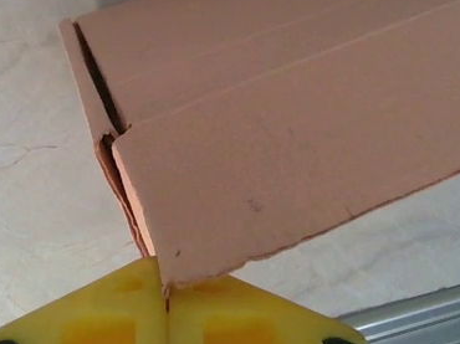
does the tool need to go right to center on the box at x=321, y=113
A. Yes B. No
A.
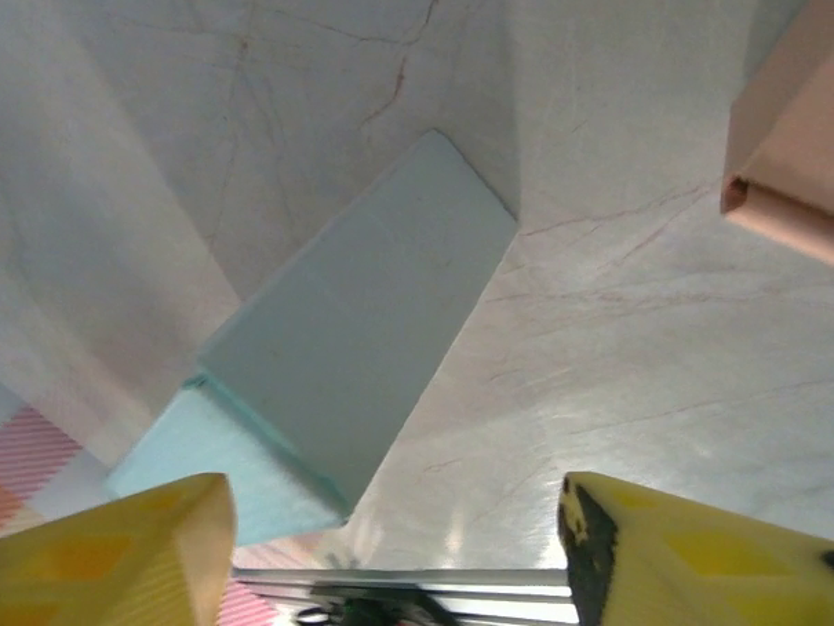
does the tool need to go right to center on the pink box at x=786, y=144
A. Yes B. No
A.
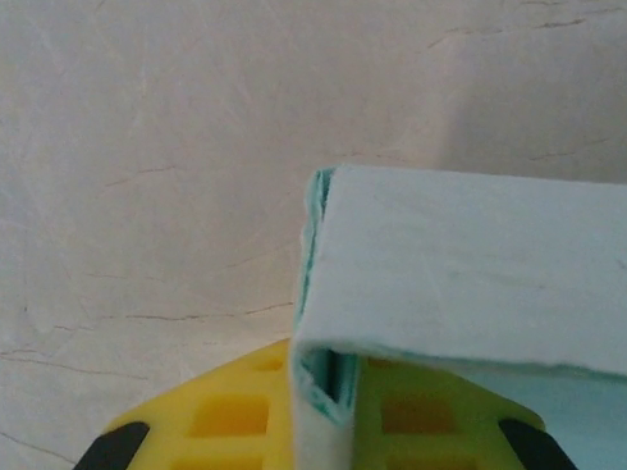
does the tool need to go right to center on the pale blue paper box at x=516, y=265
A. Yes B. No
A.
